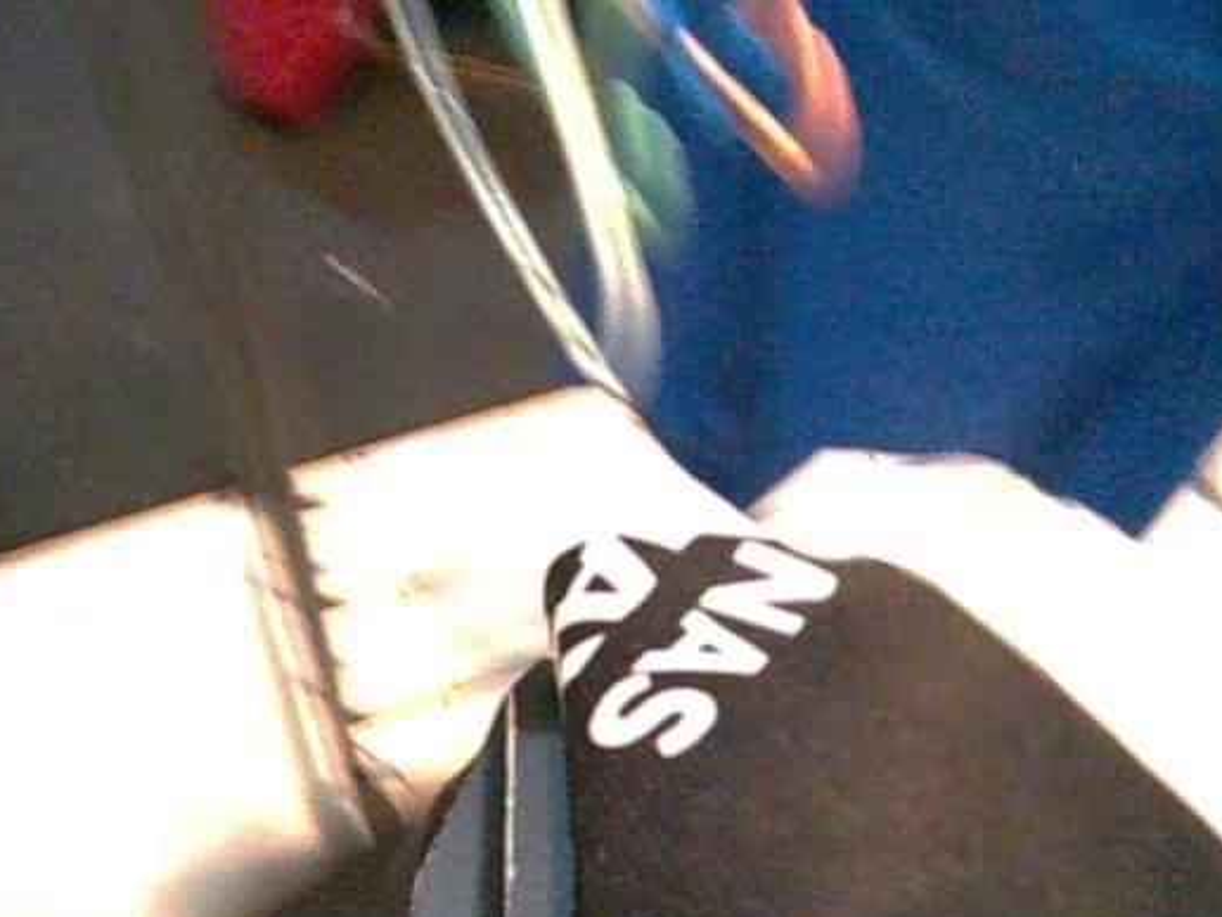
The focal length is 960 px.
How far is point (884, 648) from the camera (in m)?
0.08
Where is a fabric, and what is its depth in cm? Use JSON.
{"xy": [891, 899], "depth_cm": 6.5}
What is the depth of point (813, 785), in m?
0.07
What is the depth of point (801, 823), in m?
0.07
